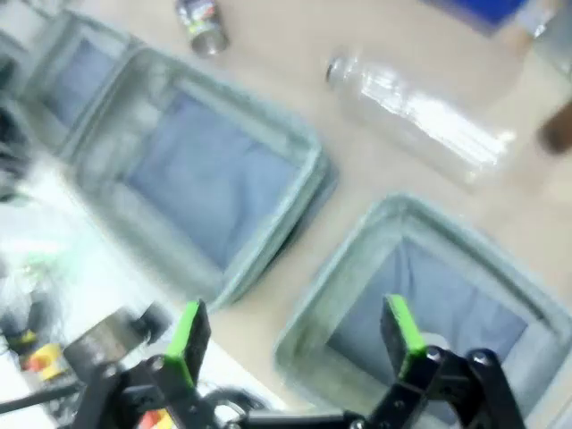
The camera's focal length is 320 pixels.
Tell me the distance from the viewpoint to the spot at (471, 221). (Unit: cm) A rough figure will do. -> 34cm, roughly.
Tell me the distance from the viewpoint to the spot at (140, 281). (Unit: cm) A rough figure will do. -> 60cm, roughly.
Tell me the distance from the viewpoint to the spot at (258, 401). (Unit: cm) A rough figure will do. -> 51cm, roughly.
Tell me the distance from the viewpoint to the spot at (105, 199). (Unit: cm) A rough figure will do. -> 41cm, roughly.
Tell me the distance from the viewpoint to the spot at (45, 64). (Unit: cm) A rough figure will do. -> 48cm, roughly.
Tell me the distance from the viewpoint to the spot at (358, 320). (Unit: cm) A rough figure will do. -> 35cm, roughly.
